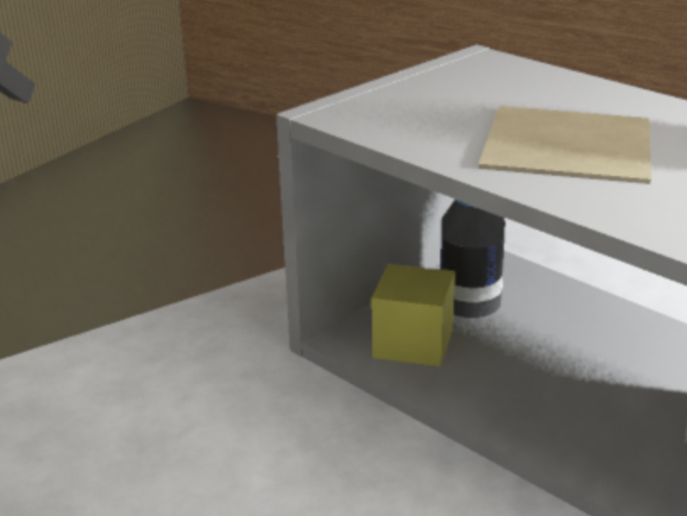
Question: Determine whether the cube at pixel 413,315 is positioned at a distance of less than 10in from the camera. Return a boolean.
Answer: False

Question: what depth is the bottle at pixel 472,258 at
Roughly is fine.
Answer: 30in

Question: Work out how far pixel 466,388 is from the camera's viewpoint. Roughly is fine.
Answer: 28in

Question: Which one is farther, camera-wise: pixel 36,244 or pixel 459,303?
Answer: Pixel 36,244

